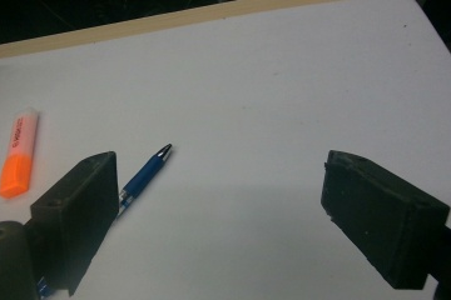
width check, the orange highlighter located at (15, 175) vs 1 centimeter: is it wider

yes

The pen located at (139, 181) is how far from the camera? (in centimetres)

21.3

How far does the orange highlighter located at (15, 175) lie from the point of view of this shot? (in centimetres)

25.1

